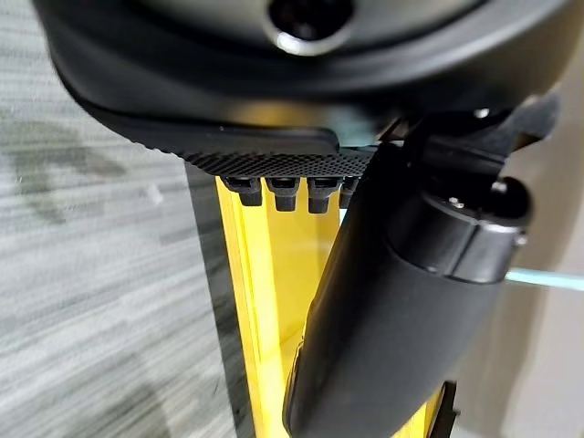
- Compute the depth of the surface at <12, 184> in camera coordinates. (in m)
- approx. 0.464 m
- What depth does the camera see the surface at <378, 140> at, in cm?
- approx. 6.4 cm
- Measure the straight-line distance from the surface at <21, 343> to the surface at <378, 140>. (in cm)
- approx. 73.4 cm
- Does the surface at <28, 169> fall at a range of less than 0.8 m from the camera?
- yes
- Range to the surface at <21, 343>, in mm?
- approx. 504 mm
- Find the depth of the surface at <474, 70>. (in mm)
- approx. 44 mm
